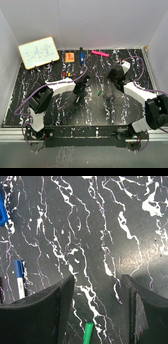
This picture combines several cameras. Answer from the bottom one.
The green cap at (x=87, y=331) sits 14.5 centimetres from the gripper's fingertips.
